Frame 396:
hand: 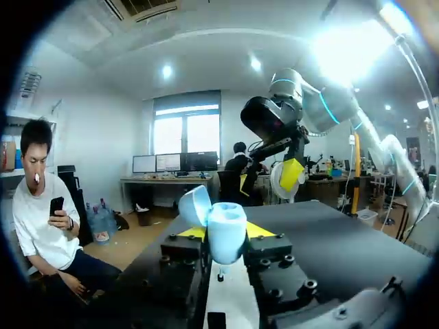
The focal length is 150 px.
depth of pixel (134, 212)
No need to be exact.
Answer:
8 ft
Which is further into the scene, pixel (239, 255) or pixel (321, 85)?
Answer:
Pixel (321, 85)
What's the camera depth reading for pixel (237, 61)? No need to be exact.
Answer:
7 ft
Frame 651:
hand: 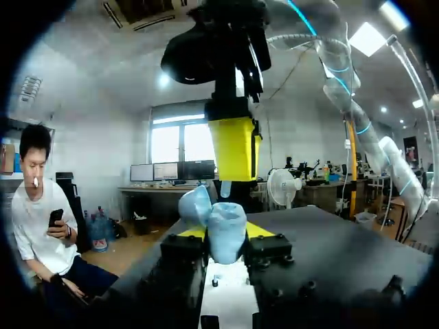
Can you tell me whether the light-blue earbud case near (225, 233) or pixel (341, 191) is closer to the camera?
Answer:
The light-blue earbud case near (225, 233)
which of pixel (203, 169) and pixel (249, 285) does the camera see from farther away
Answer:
Pixel (203, 169)
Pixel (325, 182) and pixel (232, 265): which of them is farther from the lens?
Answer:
Pixel (325, 182)
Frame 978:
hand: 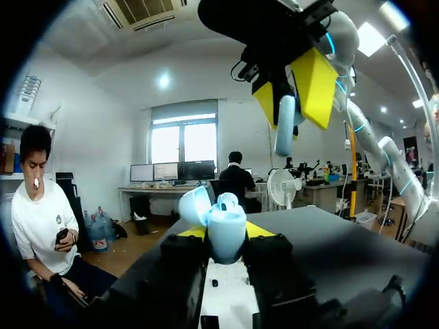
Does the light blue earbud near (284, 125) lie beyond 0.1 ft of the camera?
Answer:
Yes
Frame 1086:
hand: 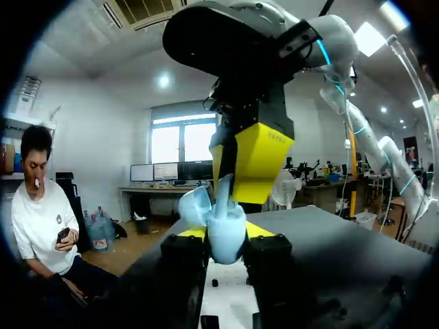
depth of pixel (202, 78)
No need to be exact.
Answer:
8 ft
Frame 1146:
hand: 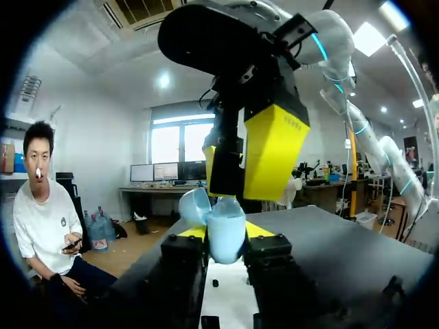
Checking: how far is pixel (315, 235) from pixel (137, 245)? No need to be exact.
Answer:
6 ft
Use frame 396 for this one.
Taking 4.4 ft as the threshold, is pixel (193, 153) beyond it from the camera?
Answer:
Yes
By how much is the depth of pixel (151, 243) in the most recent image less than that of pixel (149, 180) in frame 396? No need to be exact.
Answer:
2 ft
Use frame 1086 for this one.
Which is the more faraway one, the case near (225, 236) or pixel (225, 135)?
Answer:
Pixel (225, 135)
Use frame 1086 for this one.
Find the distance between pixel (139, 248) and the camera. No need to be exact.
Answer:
5 ft
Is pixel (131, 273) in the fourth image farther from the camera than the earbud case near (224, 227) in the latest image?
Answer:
Yes
